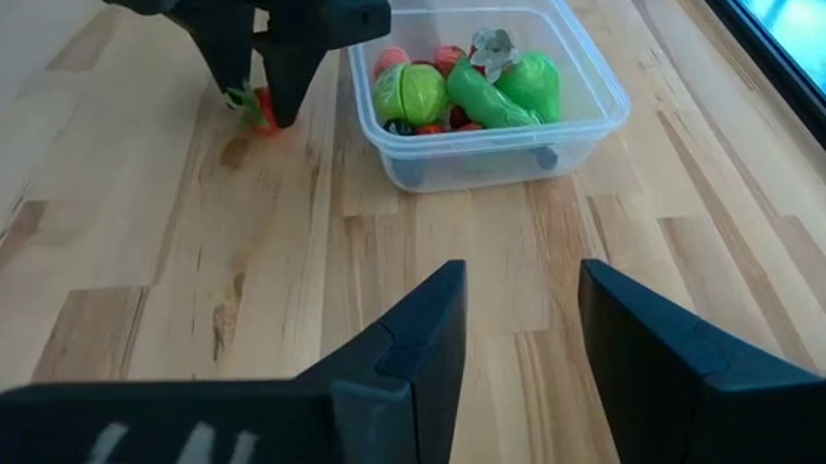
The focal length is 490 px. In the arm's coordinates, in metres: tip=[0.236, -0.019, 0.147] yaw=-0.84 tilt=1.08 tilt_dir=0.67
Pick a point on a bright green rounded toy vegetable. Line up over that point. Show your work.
Bright green rounded toy vegetable: pixel (493, 111)
Spot straight below the gripper: (468, 454)
Gap right in the picture ≈ 0.009 m
Gap up in the picture ≈ 0.206 m
Picture right, in the arm's axes = (cos(yaw), sin(yaw)) = (cos(-0.84), sin(-0.84)) = (0.667, -0.745)
Picture up, in the arm's axes = (-sin(yaw), cos(yaw)) = (0.745, 0.667)
Move = gap right × picture right + gap up × picture up = 0.009 × (0.667, -0.745) + 0.206 × (0.745, 0.667) = (0.159, 0.131) m
Goal = tip + move = (0.236, -0.019) + (0.159, 0.131) = (0.395, 0.112) m
Length of the move = √(0.159² + 0.131²) = 0.206 m
Lined up before moving (within 0.02 m)? 0.206 ≥ 0.02, so no
